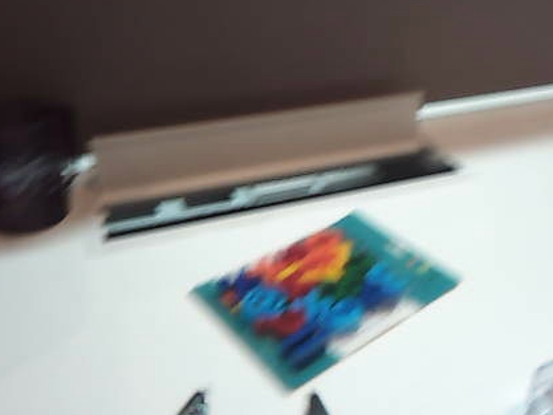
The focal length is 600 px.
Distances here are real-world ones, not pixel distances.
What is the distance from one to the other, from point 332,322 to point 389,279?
0.067m

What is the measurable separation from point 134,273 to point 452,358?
257 millimetres

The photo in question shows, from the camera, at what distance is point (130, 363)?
42.0cm

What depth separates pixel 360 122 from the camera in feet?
2.206

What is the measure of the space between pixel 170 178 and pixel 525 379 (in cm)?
38.4

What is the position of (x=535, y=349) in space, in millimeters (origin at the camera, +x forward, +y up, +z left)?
(422, -100, -183)

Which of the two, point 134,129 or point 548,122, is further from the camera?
point 548,122

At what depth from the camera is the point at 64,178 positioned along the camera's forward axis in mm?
568

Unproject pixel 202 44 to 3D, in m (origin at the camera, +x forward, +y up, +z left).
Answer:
(0.602, 0.164, 0.074)

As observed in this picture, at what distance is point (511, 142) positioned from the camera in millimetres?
702

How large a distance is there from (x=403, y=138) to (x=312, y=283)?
11.67 inches

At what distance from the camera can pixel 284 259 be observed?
0.495m

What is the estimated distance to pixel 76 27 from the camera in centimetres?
55.5

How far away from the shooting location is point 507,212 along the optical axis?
571 millimetres

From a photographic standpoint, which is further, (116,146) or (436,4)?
(436,4)

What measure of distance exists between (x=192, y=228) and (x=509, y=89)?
0.473m

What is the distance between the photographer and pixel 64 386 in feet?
1.331

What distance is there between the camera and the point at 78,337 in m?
0.442

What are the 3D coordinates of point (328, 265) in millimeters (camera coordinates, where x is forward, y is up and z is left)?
(486, -47, -42)

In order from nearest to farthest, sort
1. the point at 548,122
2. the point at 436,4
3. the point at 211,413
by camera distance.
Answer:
the point at 211,413 → the point at 436,4 → the point at 548,122

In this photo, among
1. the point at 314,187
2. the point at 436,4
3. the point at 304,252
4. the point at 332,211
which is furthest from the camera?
the point at 436,4

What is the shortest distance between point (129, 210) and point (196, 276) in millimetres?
127

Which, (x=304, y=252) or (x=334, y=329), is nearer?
(x=334, y=329)
